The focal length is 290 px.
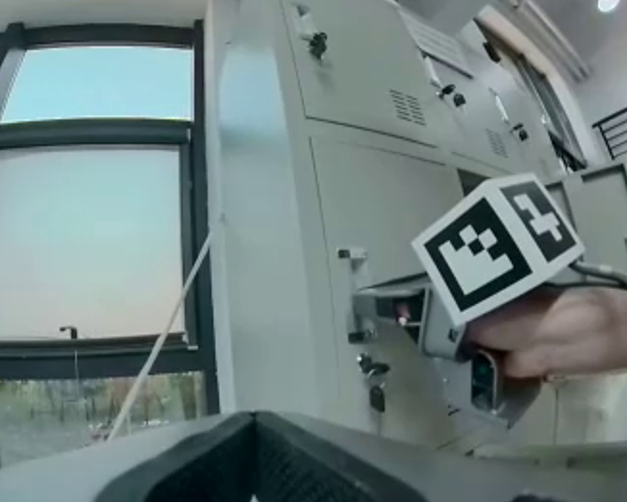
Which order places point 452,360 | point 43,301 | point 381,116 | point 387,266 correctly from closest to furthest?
point 452,360, point 387,266, point 381,116, point 43,301

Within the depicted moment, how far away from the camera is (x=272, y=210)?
1.312ft

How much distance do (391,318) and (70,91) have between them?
4.853 feet

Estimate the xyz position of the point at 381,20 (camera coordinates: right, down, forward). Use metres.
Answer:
(0.165, -0.492, 0.550)

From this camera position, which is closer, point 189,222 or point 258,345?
point 258,345

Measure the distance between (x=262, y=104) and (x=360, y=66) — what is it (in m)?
0.180

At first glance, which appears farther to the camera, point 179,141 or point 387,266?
point 179,141

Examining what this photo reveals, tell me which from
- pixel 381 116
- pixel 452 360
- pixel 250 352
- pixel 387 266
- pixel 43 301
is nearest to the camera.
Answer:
pixel 452 360

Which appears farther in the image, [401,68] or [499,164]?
[499,164]

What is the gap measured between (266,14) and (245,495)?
583 mm

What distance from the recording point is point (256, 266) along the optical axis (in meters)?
0.461

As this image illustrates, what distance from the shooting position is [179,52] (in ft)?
3.868

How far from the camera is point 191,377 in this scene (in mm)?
874

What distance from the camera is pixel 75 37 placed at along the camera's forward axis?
0.928 meters

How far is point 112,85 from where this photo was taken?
99.1cm

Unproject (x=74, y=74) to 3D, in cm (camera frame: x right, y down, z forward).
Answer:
(-102.0, -83.9, 92.4)

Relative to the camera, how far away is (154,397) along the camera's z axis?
80.1cm

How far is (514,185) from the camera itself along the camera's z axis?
0.556 ft

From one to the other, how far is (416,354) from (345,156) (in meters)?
0.267

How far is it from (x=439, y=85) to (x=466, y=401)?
59.0cm

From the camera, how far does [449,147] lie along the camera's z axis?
1.660 feet

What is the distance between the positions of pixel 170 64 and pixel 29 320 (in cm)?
125.3

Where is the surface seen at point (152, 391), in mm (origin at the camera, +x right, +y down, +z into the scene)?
(-522, 473, 803)
